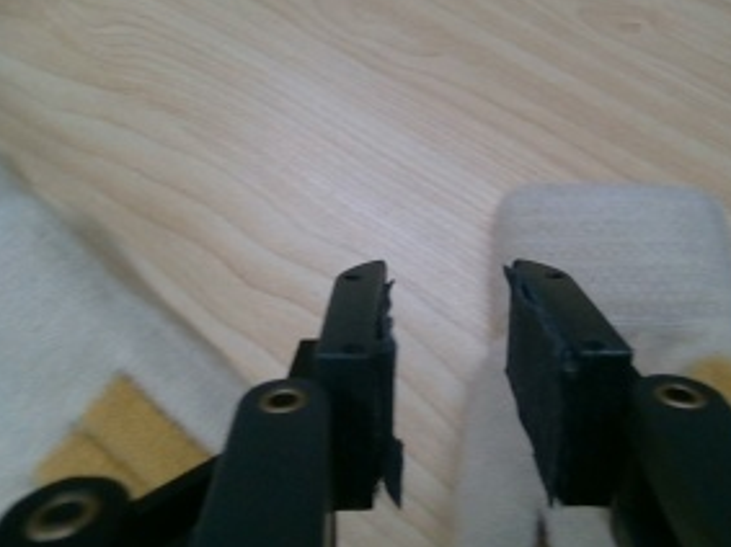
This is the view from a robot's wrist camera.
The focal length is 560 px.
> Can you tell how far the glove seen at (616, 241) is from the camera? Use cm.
roughly 18.6 cm
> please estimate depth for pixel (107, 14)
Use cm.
roughly 27.3 cm
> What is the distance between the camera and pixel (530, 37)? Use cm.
roughly 23.9 cm
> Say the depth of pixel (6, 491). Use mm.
roughly 168 mm
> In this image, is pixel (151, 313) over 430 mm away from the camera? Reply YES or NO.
NO
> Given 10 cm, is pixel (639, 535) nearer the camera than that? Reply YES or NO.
YES
